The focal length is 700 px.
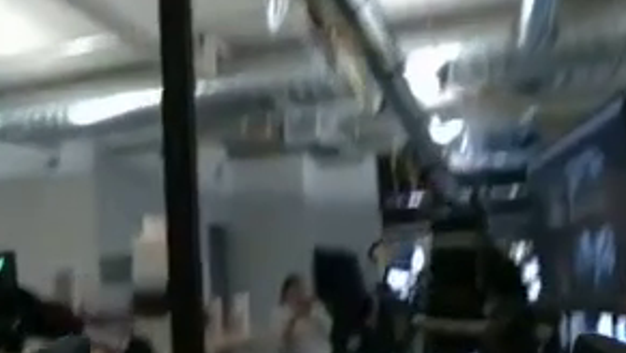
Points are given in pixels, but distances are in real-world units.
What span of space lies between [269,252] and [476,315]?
4475mm

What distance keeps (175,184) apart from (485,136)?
4.46 metres

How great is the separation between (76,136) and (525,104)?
3314 millimetres

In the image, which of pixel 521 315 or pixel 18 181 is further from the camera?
pixel 18 181

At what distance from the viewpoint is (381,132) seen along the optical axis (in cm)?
525.0

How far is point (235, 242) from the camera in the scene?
16.650 ft

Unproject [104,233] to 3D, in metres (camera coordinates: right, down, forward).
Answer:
(-1.556, 0.426, 5.087)

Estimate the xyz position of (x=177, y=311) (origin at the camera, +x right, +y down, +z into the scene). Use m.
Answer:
(-0.168, 0.166, 0.842)

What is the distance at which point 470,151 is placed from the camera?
5.05 meters

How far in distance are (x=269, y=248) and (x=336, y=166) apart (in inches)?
30.71

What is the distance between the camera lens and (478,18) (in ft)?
14.54

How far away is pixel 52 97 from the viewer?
16.463 feet

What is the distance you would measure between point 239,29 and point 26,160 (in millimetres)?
2006

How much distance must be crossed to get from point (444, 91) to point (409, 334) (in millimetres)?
4620

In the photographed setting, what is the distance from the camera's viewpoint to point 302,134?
526.8 cm

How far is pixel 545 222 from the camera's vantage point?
5.185 ft

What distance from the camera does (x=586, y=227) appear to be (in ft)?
4.37

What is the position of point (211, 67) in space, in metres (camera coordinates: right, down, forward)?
(-0.695, -0.729, 4.789)

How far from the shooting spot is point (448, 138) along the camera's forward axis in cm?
504.5
